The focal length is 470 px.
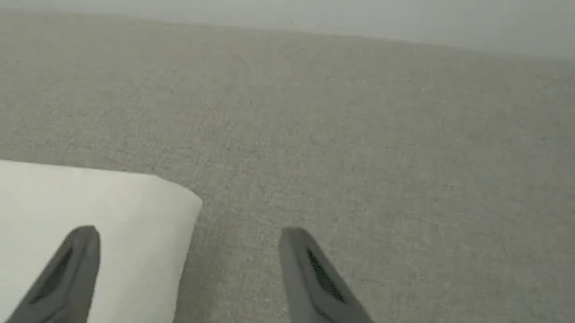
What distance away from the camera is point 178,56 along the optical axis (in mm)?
333

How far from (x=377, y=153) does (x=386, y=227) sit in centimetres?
5.1

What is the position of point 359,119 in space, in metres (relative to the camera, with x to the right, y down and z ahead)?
(0.041, -0.025, 0.295)

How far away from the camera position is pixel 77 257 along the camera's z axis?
87mm

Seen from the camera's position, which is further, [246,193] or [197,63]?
[197,63]

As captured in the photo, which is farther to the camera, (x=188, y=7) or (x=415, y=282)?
(x=188, y=7)

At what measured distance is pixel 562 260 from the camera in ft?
0.776

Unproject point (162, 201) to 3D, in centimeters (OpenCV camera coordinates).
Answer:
(-5.5, 1.8, 20.1)

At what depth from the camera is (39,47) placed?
1.090 feet

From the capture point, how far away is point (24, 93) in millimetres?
291

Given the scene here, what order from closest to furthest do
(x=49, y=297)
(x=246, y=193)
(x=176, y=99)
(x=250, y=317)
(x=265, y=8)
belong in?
(x=49, y=297), (x=250, y=317), (x=246, y=193), (x=176, y=99), (x=265, y=8)

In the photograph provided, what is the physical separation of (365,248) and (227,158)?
3.44 inches

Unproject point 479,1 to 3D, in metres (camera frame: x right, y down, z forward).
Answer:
(0.186, -0.158, 0.511)

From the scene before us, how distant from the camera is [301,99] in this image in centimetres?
30.4

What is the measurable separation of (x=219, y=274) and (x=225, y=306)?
1.6cm

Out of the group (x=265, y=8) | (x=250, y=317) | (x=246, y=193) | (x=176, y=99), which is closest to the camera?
(x=250, y=317)

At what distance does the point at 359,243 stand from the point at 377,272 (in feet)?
0.054

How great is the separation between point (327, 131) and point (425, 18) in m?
0.306

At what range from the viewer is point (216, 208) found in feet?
0.776

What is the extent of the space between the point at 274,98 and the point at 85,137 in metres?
0.121

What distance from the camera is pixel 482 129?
0.297 m

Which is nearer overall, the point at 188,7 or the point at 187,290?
the point at 187,290

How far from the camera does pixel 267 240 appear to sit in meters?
0.227
